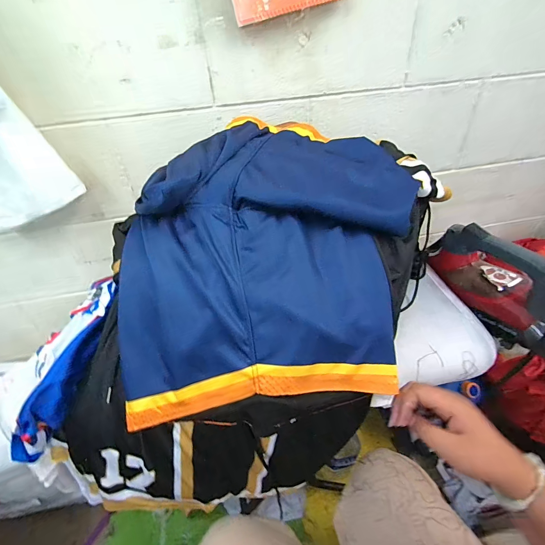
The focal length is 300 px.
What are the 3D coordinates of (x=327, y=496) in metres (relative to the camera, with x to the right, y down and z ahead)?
(0.162, 0.663, 0.881)

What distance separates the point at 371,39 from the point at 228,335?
2.023 feet

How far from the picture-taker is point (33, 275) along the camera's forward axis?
2.530 ft

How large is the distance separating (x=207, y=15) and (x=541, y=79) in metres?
0.740

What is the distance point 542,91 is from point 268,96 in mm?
657

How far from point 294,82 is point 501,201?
0.773 m

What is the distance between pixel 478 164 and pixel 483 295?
1.614ft

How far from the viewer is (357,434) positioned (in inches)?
32.20

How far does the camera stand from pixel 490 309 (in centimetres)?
49.5

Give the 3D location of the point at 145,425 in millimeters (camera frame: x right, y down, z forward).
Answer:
(-137, 166, 322)

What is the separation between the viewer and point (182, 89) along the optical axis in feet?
1.859

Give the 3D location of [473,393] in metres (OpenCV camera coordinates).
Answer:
(0.496, 0.300, 0.736)

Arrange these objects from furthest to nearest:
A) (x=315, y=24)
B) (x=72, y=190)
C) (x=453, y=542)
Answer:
(x=72, y=190)
(x=315, y=24)
(x=453, y=542)

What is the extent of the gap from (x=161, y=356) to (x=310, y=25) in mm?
606

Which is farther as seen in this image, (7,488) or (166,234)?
(7,488)

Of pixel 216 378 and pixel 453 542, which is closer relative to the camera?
pixel 216 378

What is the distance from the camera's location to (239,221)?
0.339 metres

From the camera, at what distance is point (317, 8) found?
1.700ft

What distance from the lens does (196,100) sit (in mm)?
581

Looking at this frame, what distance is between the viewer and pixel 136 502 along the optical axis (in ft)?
1.434

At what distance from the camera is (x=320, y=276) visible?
13.37 inches

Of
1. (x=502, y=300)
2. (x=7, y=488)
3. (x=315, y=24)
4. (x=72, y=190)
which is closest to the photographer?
(x=502, y=300)

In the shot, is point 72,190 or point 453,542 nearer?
point 453,542
